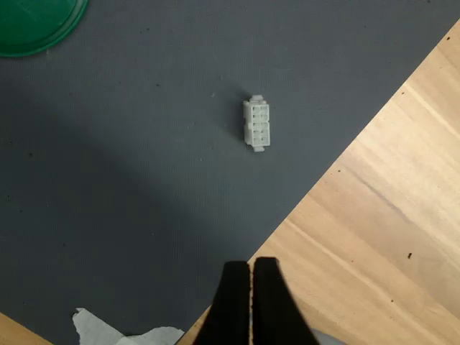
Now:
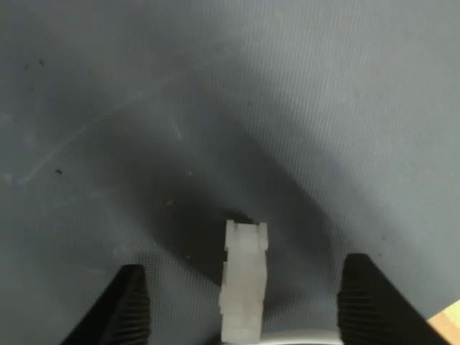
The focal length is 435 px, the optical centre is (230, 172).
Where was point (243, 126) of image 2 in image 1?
[247, 62]
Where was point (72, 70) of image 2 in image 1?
[163, 43]
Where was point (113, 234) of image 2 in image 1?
[186, 129]
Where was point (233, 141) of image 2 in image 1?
[243, 71]
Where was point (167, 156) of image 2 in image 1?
[211, 82]
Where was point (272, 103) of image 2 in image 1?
[259, 49]
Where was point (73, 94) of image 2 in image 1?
[164, 55]
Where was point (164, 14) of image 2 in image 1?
[205, 12]
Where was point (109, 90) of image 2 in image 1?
[181, 51]
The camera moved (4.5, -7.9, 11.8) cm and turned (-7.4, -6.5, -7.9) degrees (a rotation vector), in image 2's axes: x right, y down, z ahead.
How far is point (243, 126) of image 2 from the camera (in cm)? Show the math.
Same point in image 1: (247, 62)
Lens distortion: small
With the camera's turn undone = (247, 62) rotated by (7.4, 6.5, 7.9) degrees = (318, 5)
Disparity in y = 5 - 126 = -121 px
Pixels from centre = 5 - 172 = -167 px
Depth = (focal length · move down - pixels from centre · move ahead) / disparity = (435 · (-7.9) - (-167) · 11.8) / (-121) = (-3436.5 - (-1970.6)) / (-121) = -1465.9 / (-121) = 12.1 cm
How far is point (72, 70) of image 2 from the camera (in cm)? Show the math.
Same point in image 1: (163, 43)
Lens distortion: small
With the camera's turn undone = (163, 43) rotated by (7.4, 6.5, 7.9) degrees = (234, -24)
Disparity in x = 234 - 72 = 162 px
Pixels from centre = 234 - 230 = 4 px
Depth = (focal length · move right - pixels from centre · move ahead) / disparity = (435 · 4.5 - 4 · 11.8) / 162 = (1957.5 - 47.2) / 162 = 1910.3 / 162 = 11.8 cm
